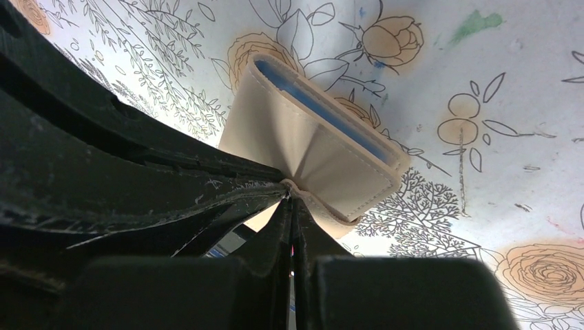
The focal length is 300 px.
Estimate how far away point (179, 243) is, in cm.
10.5
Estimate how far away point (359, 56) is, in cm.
10.4
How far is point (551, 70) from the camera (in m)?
0.081
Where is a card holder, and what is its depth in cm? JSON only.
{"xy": [293, 130], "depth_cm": 12.1}
